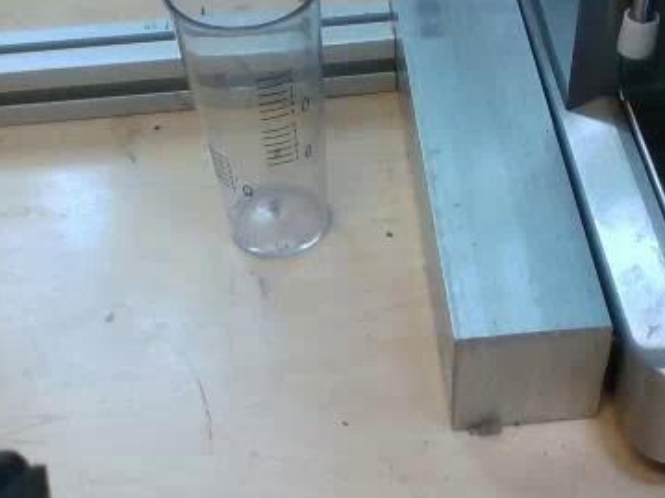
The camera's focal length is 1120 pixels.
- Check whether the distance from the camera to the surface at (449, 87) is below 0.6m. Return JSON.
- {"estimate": true}
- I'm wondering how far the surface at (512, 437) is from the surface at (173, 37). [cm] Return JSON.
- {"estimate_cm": 24.0}
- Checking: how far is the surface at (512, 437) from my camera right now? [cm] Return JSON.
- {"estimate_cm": 38.3}
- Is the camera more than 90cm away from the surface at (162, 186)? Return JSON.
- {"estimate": false}
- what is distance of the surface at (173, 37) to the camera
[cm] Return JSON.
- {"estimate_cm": 50.5}
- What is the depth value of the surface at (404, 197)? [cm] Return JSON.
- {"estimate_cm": 46.5}
